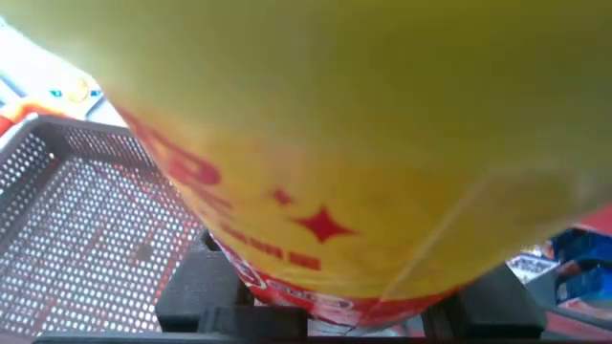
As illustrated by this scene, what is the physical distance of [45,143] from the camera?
21.30 inches

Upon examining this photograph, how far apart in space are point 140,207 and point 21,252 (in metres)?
0.185

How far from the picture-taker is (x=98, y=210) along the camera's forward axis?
0.514 meters

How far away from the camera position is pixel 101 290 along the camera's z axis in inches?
17.94

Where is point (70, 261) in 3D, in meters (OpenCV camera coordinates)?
(-0.363, 0.133, 0.476)

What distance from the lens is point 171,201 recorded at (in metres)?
0.521

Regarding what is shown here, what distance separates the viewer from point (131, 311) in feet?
1.439

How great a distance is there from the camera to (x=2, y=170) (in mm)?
486

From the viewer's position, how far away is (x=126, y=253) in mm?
481

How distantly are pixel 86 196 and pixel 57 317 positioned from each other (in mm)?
190

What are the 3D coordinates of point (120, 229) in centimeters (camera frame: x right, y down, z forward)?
(-29.9, 8.8, 49.9)

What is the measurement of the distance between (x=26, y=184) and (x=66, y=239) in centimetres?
12.6

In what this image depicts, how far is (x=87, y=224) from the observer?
1.652ft

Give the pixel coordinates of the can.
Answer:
(363,143)

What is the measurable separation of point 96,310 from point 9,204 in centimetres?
23.9
